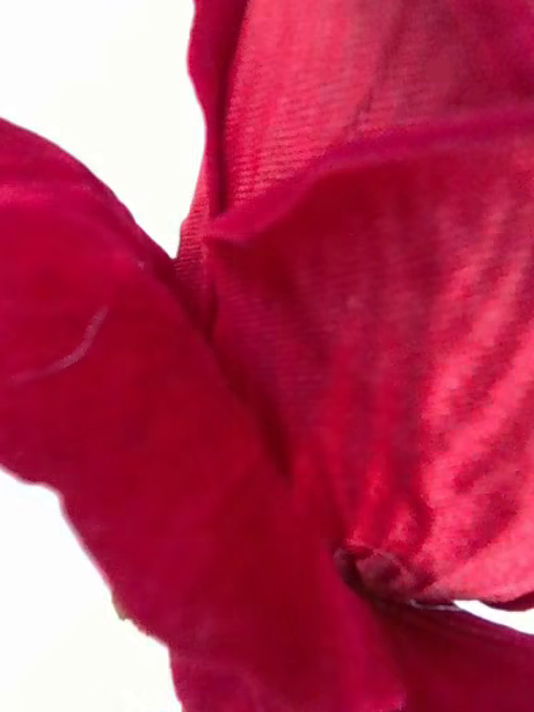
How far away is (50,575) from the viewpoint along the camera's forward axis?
284 millimetres

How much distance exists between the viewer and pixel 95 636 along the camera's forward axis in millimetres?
300

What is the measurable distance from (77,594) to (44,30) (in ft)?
0.91

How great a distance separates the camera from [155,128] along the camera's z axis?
22.8cm

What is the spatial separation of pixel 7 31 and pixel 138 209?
0.09 m

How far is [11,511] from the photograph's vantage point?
10.61 inches

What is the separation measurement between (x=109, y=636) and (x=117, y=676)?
29mm

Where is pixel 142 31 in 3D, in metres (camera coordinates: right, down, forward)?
(-0.052, -0.136, 0.217)

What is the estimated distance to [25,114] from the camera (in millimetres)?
218

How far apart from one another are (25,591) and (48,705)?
81 millimetres

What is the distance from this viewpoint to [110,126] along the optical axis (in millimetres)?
225

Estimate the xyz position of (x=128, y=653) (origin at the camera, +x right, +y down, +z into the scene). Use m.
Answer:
(-0.080, 0.172, 0.307)

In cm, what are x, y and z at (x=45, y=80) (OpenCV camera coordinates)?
(-9.3, -11.5, 21.6)

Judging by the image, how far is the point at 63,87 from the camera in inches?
8.56

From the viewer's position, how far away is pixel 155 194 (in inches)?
9.30

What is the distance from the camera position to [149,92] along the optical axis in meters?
0.22
